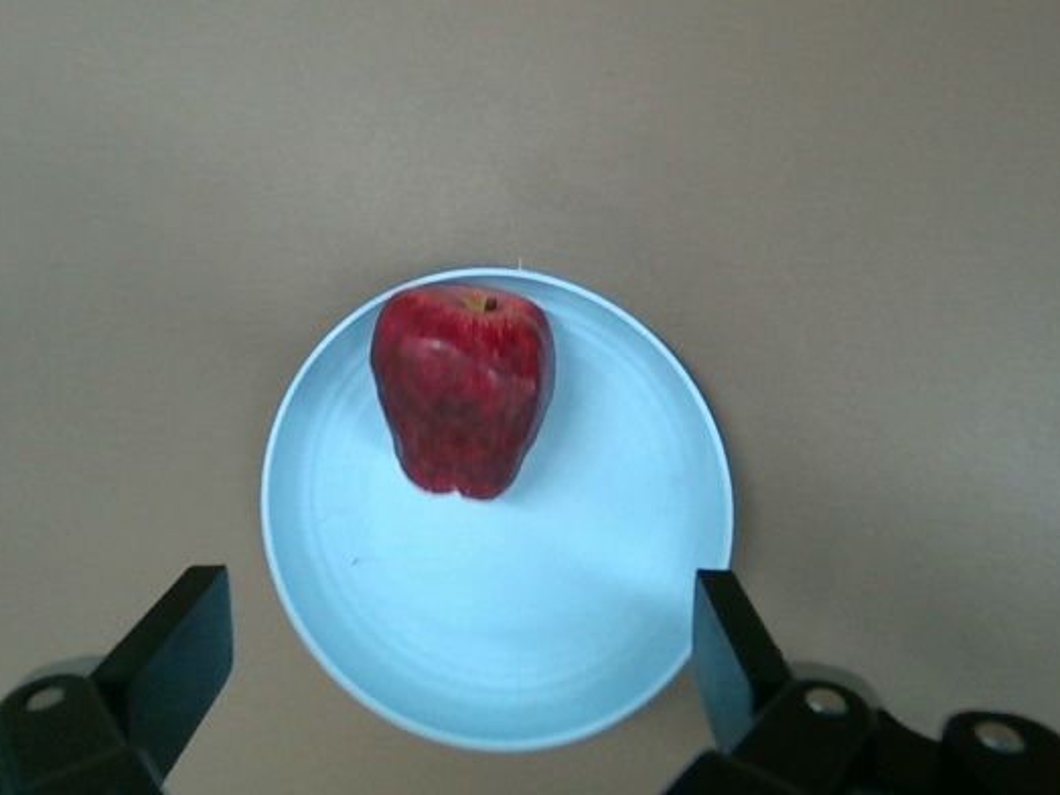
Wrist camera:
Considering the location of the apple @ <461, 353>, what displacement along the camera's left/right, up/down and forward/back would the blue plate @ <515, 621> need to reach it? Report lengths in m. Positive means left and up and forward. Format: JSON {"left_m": 0.019, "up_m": 0.120, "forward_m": -0.070}
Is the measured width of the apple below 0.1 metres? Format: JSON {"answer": true}
